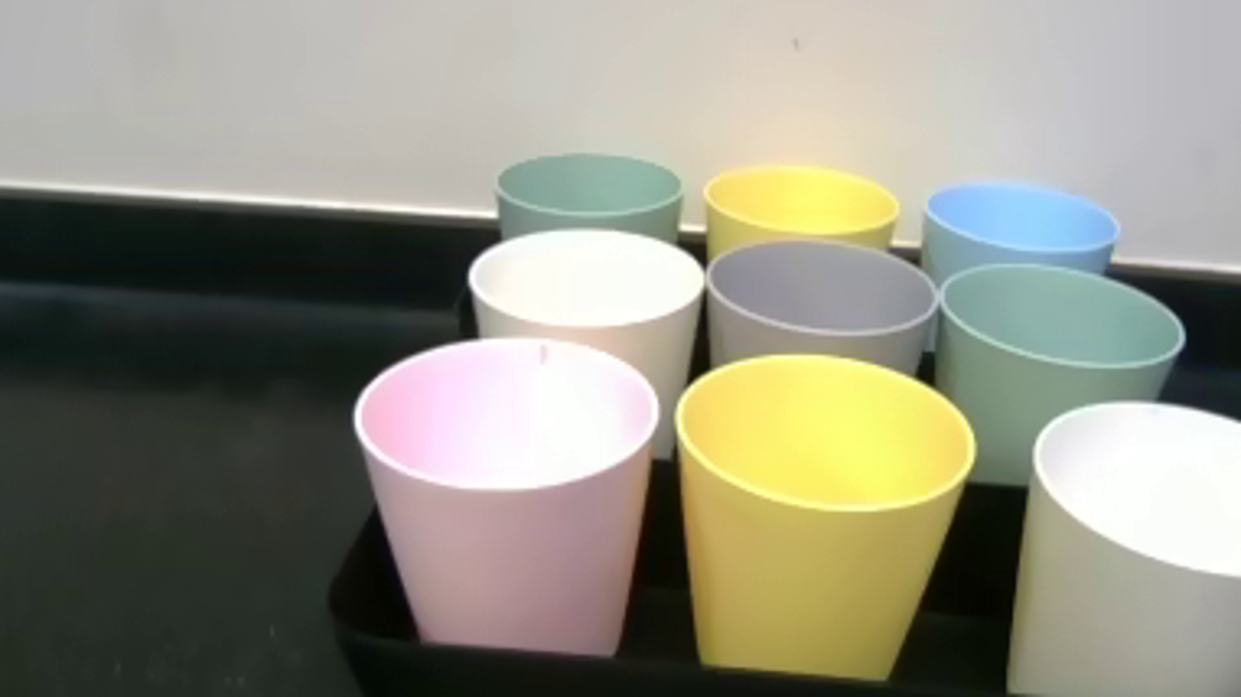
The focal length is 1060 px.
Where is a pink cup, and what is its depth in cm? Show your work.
Location: (506, 421)
Edge pixels: (488, 646), (512, 341)
Size in pixels = sqrt((512 - 488)**2 + (646 - 341)**2) = 306 px
Actual size ~ 8.3 cm
Depth = focal length * actual size / size in pixels = 1060 * 8.3 / 306 = 28.8 cm
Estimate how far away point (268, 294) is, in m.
0.519
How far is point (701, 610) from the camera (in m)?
0.283
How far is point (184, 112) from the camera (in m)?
0.489
